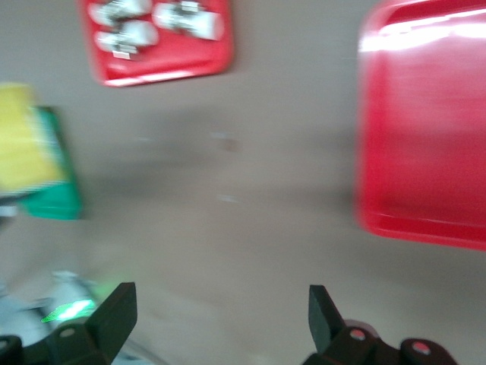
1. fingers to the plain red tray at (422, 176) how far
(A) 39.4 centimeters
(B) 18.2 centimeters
A
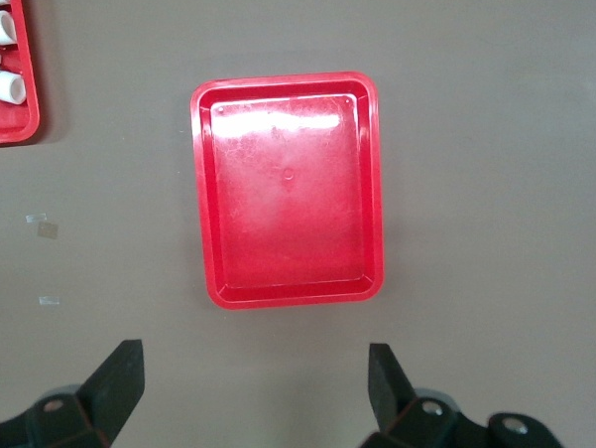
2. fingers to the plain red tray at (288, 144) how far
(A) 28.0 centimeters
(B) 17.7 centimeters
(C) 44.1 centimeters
C
